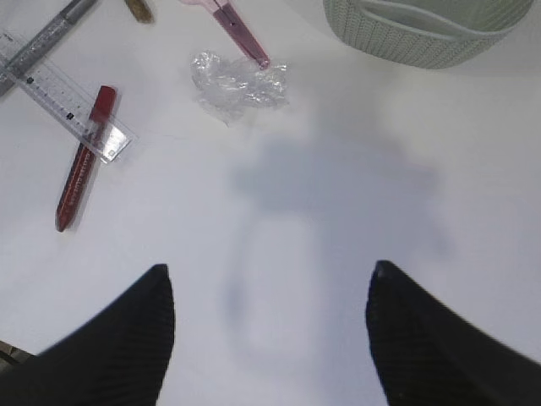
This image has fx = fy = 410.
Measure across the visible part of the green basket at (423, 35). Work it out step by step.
True size ~ 14.1 cm
Opposite edges: (334, 34), (508, 34)
Size in pixels = 508 - 334 = 174 px
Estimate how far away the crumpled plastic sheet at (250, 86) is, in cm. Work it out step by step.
True size ~ 8.1 cm
Opposite edges: (196, 86), (286, 86)
Size in pixels = 286 - 196 = 90 px
Depth = focal length * true size / size in pixels = 410 * 8.1 / 90 = 36.9 cm
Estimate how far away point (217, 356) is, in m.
0.34
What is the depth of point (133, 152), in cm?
36.8
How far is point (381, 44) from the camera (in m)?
0.34
